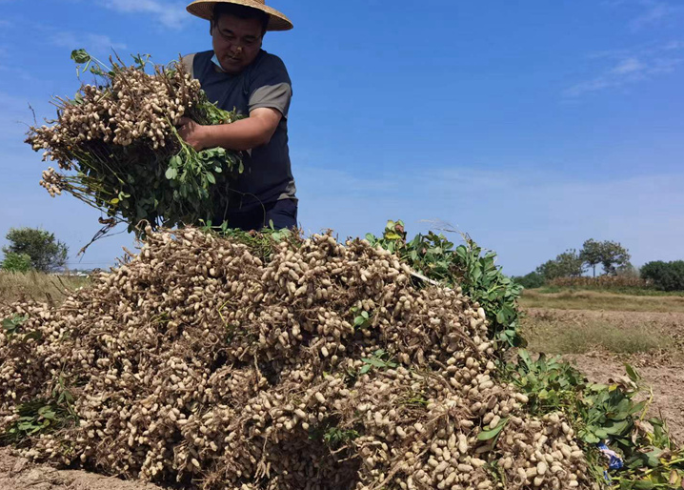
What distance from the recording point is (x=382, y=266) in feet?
11.8

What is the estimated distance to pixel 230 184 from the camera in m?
4.98

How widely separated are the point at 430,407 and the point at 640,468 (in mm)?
1297

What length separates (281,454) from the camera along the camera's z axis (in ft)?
12.0

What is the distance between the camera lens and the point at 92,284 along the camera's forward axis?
4.72 metres

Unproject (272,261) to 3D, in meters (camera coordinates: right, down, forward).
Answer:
(-0.42, 0.10, 3.73)

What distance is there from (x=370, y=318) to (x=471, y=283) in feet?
2.32

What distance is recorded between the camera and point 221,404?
3.83 meters

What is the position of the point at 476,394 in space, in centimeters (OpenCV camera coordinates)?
(70, 78, 319)

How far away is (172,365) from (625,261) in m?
83.2

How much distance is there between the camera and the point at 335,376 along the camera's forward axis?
3.47 meters

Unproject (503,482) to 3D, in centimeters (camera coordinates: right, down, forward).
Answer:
(77, 114, 292)

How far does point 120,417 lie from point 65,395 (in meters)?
0.53

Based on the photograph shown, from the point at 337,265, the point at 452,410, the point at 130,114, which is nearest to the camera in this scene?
the point at 452,410

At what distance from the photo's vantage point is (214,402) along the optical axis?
3.86 m

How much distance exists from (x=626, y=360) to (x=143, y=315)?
28.4 feet

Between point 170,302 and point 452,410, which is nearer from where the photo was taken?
point 452,410

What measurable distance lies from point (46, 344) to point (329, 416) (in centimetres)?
240

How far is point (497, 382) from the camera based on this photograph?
3.40 meters

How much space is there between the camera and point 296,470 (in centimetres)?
369

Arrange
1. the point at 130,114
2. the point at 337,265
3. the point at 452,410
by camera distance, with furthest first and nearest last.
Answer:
the point at 130,114, the point at 337,265, the point at 452,410

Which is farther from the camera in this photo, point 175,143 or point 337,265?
point 175,143

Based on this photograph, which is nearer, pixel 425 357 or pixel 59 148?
pixel 425 357
